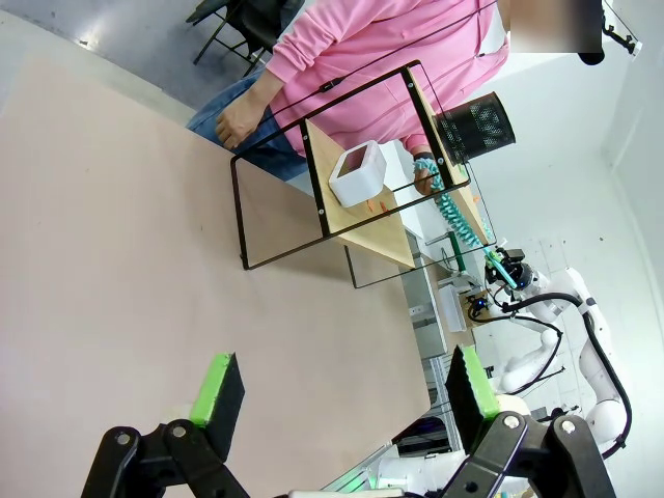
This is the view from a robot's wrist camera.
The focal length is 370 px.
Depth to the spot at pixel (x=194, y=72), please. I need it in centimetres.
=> About 167.5 cm.
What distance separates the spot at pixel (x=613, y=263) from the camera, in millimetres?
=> About 2847 mm.
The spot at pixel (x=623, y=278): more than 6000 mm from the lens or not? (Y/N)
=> N.
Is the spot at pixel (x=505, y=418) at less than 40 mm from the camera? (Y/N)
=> N.
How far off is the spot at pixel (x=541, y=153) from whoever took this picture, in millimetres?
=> About 3151 mm.
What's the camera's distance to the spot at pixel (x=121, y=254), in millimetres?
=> About 363 mm.
